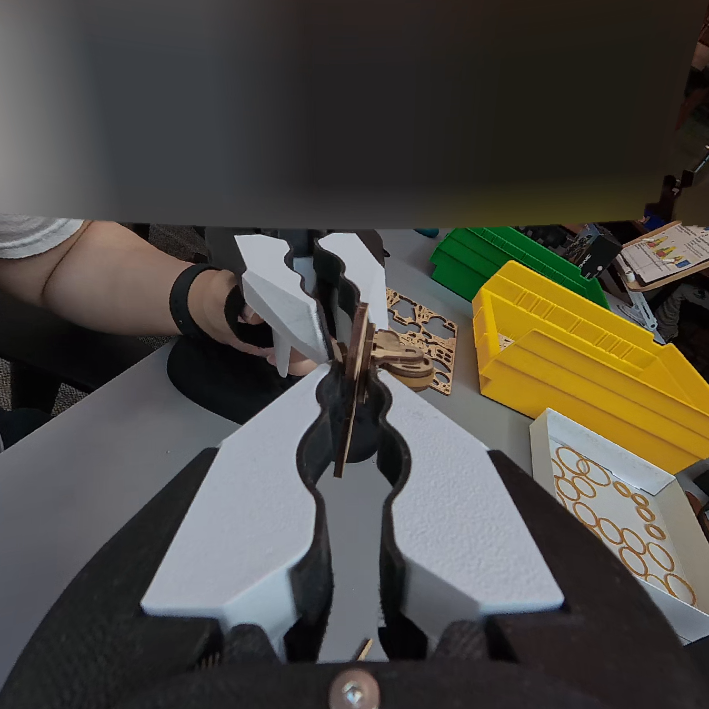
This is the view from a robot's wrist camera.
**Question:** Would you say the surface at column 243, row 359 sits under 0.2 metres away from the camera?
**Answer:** No

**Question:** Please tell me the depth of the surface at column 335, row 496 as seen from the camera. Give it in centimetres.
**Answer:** 30.1 centimetres

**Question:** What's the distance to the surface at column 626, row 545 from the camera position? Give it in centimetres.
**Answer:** 38.5 centimetres

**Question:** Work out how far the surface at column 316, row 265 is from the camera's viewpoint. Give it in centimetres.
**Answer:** 23.0 centimetres

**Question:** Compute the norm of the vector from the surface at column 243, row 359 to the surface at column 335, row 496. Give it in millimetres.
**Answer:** 134 millimetres

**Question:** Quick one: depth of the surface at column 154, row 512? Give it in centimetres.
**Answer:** 7.7 centimetres

